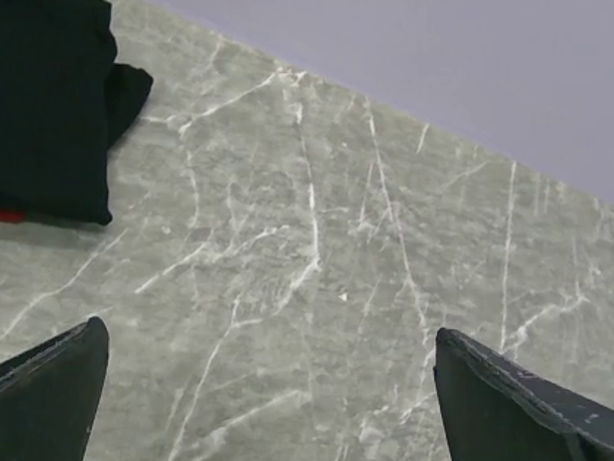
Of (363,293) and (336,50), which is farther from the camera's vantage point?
(336,50)

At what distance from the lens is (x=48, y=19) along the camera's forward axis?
0.46 meters

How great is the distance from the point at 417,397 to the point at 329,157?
27.0 cm

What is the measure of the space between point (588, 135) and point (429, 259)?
320mm

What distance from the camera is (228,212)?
20.99 inches

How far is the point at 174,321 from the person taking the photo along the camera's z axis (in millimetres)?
454

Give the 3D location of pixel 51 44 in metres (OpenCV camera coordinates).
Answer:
(-0.200, -0.145, 0.451)

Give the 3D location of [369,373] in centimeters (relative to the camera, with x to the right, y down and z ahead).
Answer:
(5.6, 13.1, 51.6)

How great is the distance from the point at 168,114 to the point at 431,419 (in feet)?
1.25

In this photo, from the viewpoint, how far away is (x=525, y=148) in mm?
794

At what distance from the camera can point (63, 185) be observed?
41.2 centimetres

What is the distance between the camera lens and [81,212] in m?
0.42

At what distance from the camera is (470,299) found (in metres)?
0.63

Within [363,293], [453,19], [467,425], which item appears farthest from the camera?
[453,19]

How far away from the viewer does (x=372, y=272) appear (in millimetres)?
579

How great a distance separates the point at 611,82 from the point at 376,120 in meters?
0.28

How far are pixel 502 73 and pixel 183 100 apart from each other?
1.243ft

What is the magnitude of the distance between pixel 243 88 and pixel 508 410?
56.9cm

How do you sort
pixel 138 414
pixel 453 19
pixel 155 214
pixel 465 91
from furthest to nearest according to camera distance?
pixel 465 91, pixel 453 19, pixel 155 214, pixel 138 414

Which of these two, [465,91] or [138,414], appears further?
[465,91]

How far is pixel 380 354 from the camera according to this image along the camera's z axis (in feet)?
1.75

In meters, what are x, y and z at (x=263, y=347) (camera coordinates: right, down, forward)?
(-0.037, 0.099, 0.479)

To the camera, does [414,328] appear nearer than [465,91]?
Yes
